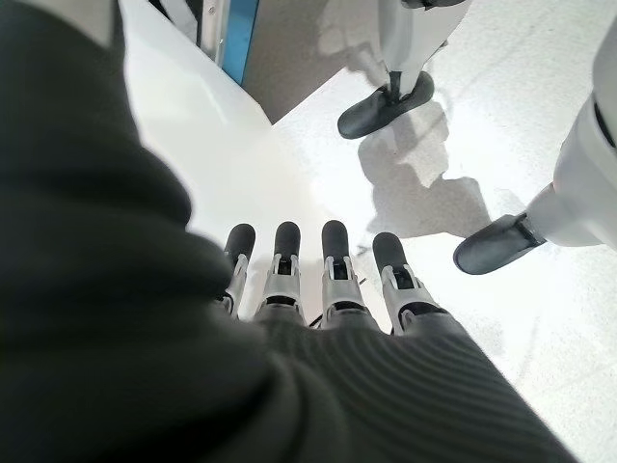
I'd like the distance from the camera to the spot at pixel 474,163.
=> Around 491mm.
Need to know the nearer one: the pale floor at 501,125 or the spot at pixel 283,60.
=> The pale floor at 501,125.
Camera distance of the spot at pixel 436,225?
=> Around 507mm.
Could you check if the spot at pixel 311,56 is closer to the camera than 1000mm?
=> Yes.
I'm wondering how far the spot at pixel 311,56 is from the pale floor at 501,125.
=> Around 387mm.
